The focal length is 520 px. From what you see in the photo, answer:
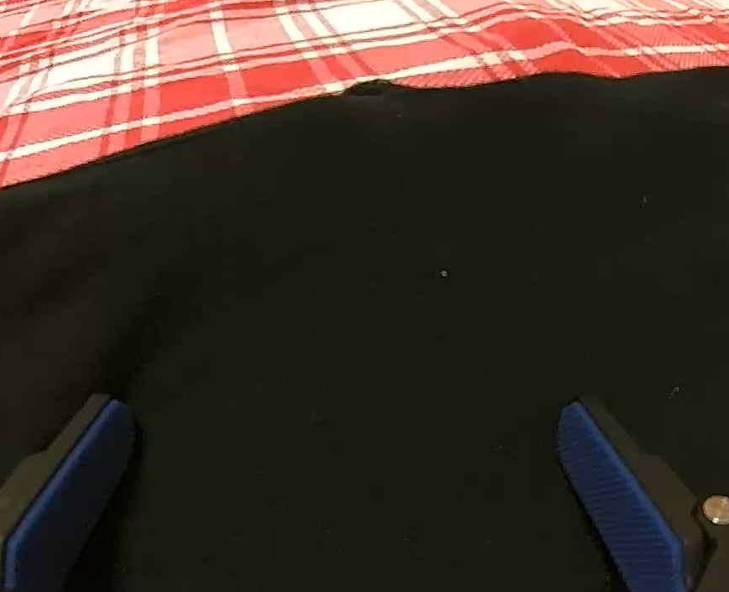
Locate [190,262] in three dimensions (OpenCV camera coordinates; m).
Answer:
(-0.042, -0.008, 0.118)

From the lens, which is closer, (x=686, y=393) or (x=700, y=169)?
(x=686, y=393)

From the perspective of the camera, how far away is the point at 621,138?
0.491 ft

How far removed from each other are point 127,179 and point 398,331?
0.278 feet

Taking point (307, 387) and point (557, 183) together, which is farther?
point (557, 183)

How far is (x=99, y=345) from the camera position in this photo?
10.4 cm

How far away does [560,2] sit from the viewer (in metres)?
0.268

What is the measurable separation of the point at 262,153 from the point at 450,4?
0.640 ft

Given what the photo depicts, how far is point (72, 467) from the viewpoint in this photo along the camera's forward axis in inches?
3.03

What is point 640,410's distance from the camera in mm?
102

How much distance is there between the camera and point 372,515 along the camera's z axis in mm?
90

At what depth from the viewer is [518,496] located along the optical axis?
9.2 cm

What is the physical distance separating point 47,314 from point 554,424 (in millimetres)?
119

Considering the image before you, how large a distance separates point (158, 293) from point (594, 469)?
0.101 meters

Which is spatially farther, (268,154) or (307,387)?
(268,154)

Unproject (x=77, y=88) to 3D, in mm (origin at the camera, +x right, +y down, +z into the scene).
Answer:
(-143, -102, 212)

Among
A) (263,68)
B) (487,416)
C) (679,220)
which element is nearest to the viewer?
(487,416)

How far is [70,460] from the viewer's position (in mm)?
78

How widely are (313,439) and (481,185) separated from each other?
82 millimetres

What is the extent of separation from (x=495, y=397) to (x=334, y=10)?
24.5 cm

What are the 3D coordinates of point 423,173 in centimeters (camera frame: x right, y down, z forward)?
(1.6, -3.4, 13.9)

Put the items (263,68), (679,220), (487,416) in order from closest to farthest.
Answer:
(487,416) < (679,220) < (263,68)

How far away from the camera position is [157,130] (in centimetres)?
18.5
